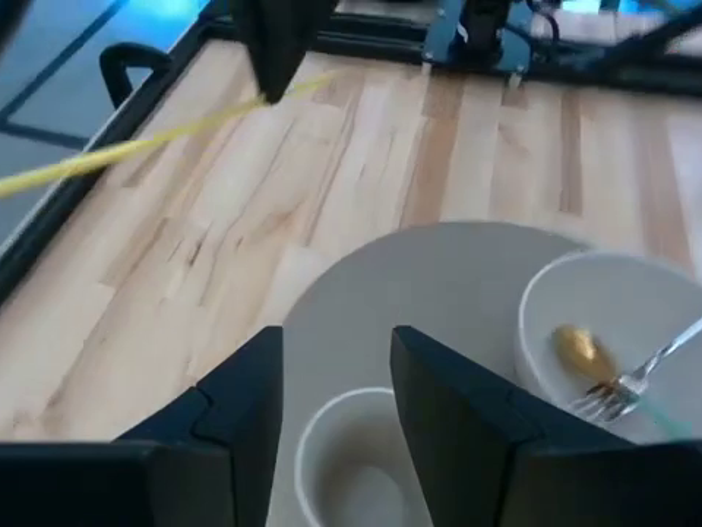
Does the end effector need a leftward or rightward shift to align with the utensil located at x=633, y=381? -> right
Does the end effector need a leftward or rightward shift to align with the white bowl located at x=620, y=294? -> right
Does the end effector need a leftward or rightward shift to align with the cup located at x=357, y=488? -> right
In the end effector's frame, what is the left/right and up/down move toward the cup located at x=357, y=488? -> right by 3.1 cm and down by 19.8 cm
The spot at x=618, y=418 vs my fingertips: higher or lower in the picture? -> lower
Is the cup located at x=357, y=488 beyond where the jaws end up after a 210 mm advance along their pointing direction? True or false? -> false
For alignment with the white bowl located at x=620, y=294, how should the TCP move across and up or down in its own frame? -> right by 22.7 cm and down by 8.1 cm
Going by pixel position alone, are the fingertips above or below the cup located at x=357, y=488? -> above
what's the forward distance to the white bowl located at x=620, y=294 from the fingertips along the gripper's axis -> 22.3 cm
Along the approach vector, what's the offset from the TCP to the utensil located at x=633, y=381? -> 18.9 cm
